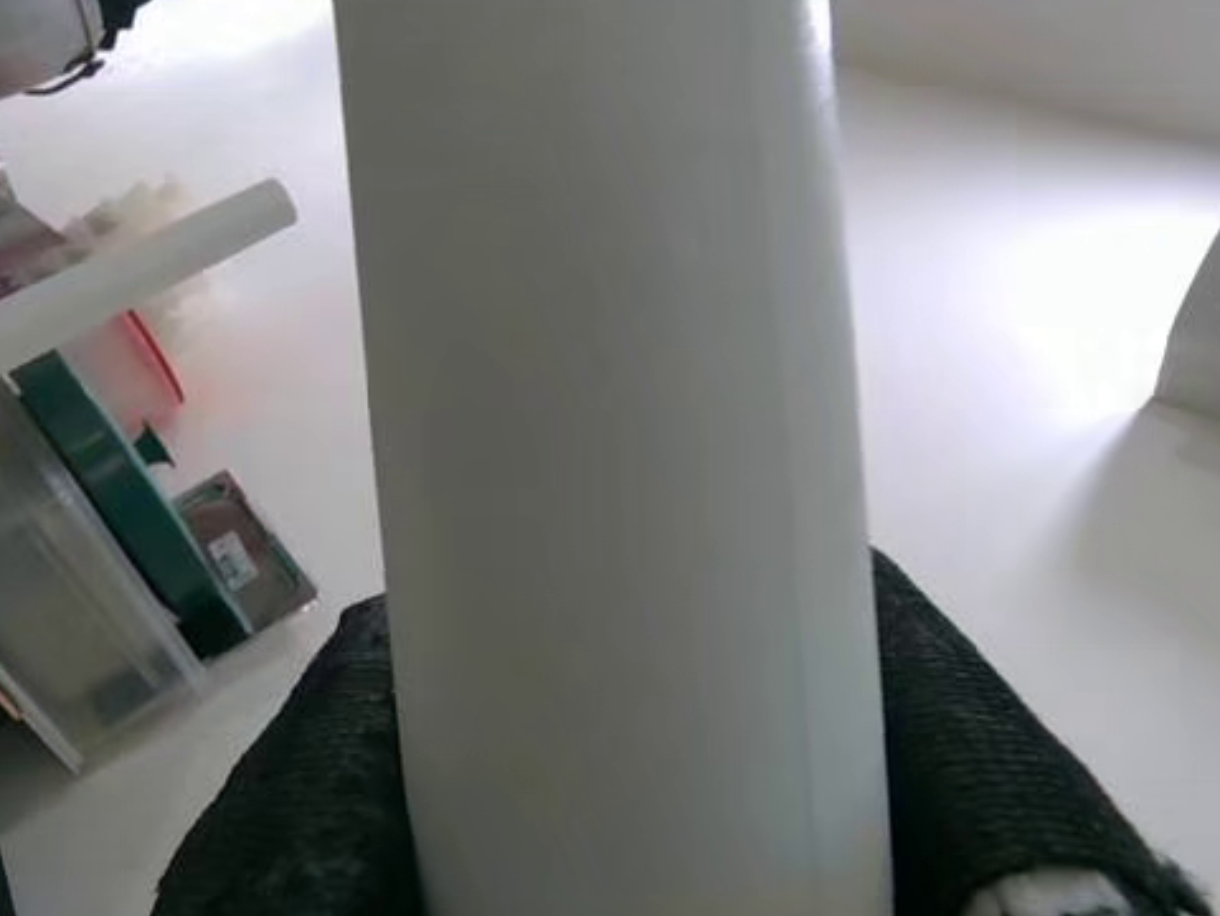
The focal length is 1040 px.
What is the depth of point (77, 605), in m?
0.884
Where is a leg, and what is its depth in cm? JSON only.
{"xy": [607, 480], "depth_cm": 5.9}
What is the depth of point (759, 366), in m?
0.060
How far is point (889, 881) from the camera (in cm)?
6.3
